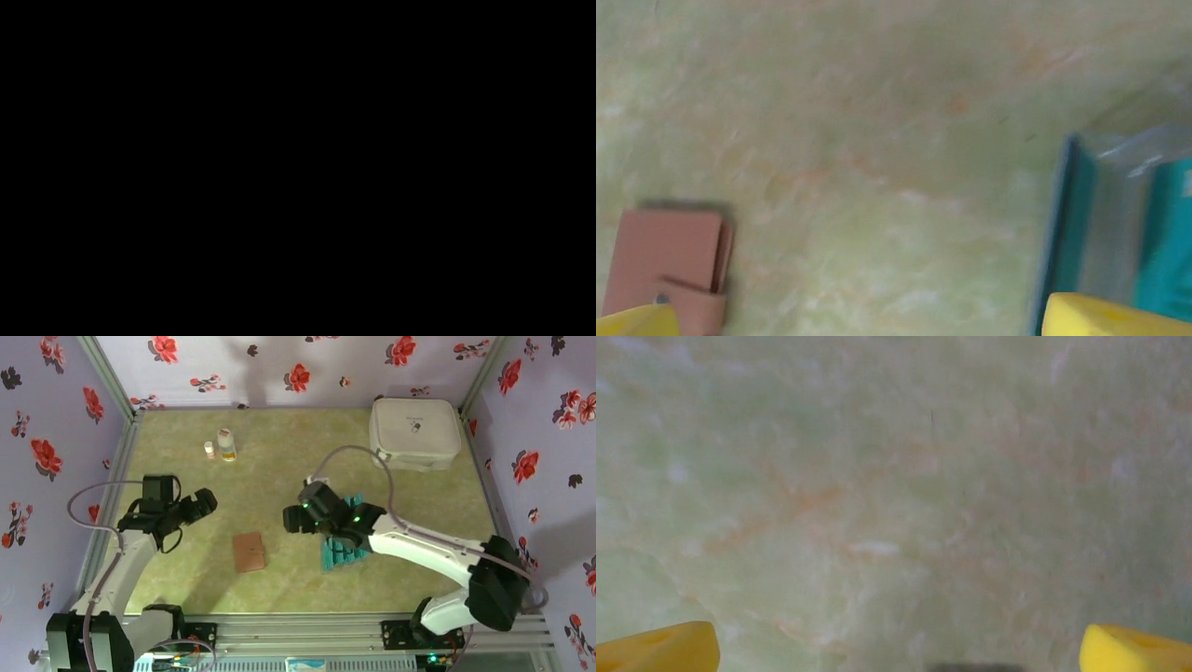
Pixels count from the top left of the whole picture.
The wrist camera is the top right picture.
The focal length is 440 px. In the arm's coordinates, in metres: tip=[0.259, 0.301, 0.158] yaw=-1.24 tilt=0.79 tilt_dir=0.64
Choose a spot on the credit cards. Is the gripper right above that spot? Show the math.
Credit cards: pixel (1151, 227)
Going straight down, the gripper lands at: (942, 299)
Offset right in the image: about 0.093 m
Offset up in the image: about 0.027 m
Image right, in the arm's axes = (cos(yaw), sin(yaw)) = (cos(-1.24), sin(-1.24)) = (0.325, -0.946)
Image up, in the arm's axes = (-sin(yaw), cos(yaw)) = (0.946, 0.325)
Move = offset right * image right + offset up * image up = 0.093 * (0.325, -0.946) + 0.027 * (0.946, 0.325) = (0.056, -0.079) m
New position = tip + move = (0.259, 0.301) + (0.056, -0.079) = (0.315, 0.222) m
Length of the move = sqrt(0.056^2 + (-0.079)^2) = 0.097 m
Lined up (within 0.02 m)? 0.097 >= 0.02, so no
